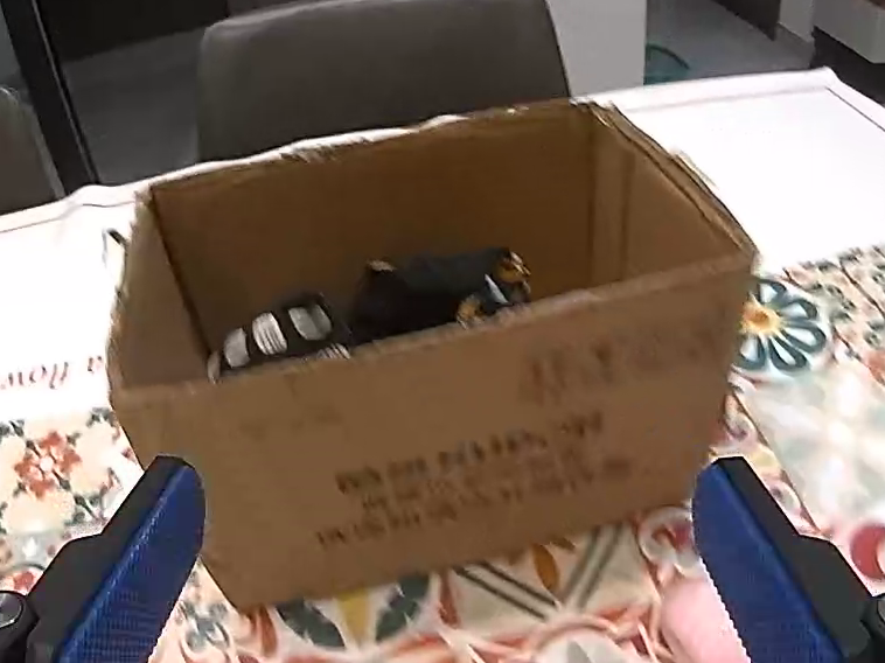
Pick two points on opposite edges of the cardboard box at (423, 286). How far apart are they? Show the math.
Real size ≈ 20.3 cm
Opposite edges: (391, 136), (483, 558)
Size in the image = √((483 - 391)² + (558 - 136)²) = 432 px
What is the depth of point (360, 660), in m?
0.287
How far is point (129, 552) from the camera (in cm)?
8.7
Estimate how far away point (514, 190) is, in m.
0.371
